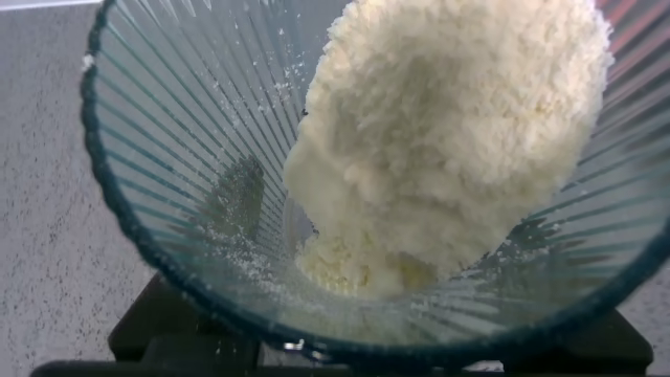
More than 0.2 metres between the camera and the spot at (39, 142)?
Yep.
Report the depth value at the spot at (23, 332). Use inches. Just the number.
11.1
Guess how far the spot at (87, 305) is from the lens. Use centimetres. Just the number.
27.9
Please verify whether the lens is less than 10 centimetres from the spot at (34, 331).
Nope.
